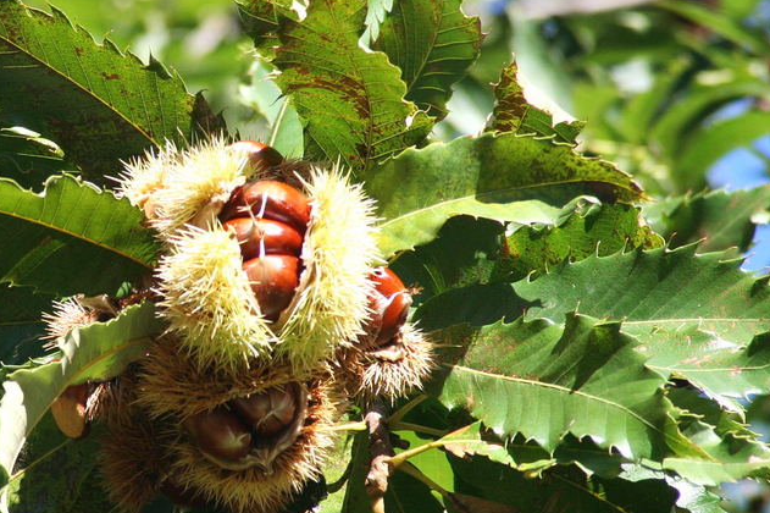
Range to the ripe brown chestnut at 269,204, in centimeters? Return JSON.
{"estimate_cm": 47.4}

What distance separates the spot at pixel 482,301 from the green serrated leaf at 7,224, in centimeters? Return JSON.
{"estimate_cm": 16.8}

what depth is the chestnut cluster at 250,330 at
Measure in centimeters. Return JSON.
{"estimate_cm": 45.5}

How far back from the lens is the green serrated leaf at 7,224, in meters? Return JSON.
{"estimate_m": 0.476}

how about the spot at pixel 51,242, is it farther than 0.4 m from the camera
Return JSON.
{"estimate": true}

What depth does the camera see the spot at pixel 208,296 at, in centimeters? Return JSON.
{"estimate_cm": 45.2}

